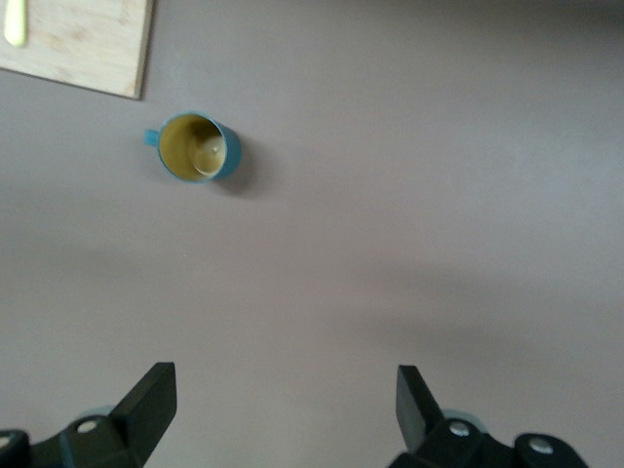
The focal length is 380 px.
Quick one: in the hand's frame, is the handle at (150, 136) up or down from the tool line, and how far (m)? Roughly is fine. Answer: 0.14 up
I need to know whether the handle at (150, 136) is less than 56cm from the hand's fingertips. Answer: Yep
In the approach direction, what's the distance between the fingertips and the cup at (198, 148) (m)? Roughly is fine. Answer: 0.38
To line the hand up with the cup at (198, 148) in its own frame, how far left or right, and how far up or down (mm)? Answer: 147 left and 138 up
